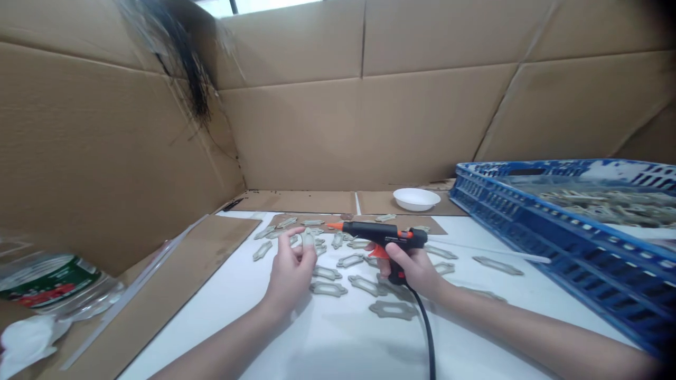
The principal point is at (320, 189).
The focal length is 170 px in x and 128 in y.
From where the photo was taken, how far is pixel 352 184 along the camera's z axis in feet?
2.017

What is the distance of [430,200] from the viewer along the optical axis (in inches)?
17.88

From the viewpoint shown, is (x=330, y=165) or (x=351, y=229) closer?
(x=351, y=229)

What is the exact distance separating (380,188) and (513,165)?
1.251 feet

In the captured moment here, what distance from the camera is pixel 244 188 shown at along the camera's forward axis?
0.679 metres

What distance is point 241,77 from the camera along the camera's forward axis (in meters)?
0.465

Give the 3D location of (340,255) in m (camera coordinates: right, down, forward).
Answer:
(0.040, 0.176, 0.337)

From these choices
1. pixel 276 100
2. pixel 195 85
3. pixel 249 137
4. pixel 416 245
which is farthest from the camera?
pixel 249 137

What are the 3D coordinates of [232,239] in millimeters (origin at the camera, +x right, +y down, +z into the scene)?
(-212, 160, 401)

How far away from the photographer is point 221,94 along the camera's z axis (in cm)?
49.6

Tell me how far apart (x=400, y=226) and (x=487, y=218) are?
21.2 cm

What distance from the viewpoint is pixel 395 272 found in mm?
225

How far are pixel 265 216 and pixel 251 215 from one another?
0.154 feet

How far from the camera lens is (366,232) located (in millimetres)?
220

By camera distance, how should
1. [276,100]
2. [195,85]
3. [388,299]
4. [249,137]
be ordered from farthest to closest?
[249,137], [276,100], [195,85], [388,299]

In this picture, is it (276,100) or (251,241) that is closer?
(251,241)

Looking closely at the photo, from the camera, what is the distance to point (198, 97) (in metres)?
0.400

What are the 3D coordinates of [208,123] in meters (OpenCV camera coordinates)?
(-0.308, -0.240, 0.457)

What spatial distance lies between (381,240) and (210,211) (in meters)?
0.541

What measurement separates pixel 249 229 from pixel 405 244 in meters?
0.373

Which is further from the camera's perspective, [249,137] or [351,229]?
[249,137]

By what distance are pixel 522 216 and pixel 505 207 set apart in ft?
0.170

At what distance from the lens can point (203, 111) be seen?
1.406 feet
